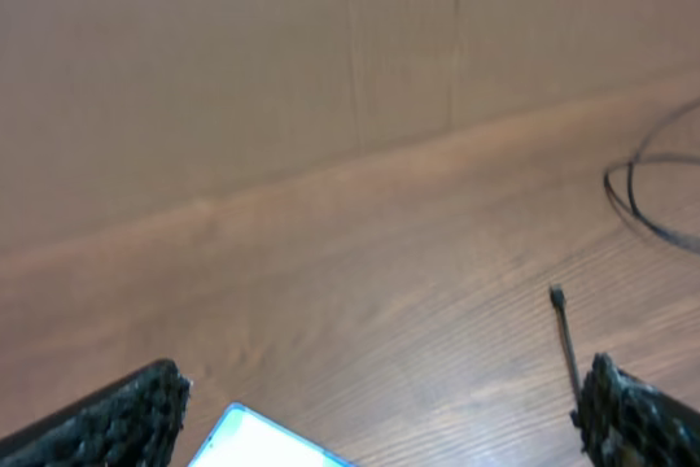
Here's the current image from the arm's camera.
fingertips to the phone at pixel 248,441 under 22 inches? yes
